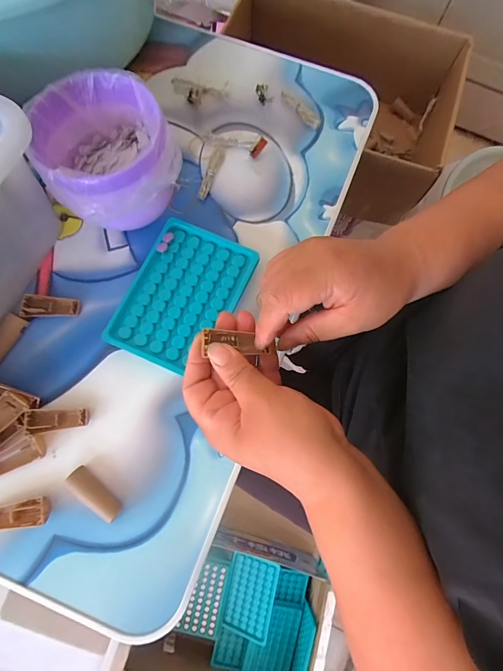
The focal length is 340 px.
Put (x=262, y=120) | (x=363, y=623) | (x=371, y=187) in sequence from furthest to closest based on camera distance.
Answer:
(x=371, y=187) > (x=262, y=120) > (x=363, y=623)

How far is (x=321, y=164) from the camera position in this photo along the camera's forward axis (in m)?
0.367

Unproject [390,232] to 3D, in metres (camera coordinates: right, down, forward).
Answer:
(0.106, -0.078, 0.260)

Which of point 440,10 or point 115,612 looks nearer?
point 115,612

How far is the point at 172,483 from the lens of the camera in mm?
283

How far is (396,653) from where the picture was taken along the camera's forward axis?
0.193 m

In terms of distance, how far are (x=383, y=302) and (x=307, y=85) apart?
1.033 feet

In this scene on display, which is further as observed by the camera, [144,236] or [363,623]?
[144,236]

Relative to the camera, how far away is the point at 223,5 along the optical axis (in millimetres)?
780

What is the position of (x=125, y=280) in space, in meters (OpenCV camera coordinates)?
(-0.122, -0.053, 0.329)

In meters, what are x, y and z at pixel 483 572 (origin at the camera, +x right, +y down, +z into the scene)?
(0.109, 0.111, 0.160)

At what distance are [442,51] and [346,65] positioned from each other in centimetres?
16.9

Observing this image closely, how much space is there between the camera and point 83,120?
300 millimetres

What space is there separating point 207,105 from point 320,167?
0.477 feet

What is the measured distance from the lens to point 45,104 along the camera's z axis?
27.4cm

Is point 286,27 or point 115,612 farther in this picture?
point 286,27

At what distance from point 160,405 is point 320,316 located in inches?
6.38

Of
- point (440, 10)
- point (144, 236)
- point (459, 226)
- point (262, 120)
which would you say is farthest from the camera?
point (440, 10)

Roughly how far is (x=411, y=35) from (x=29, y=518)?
0.849m

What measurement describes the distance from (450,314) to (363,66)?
657 millimetres

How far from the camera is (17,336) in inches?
12.14

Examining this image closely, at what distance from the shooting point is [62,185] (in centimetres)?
25.7

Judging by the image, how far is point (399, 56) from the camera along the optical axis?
617 millimetres
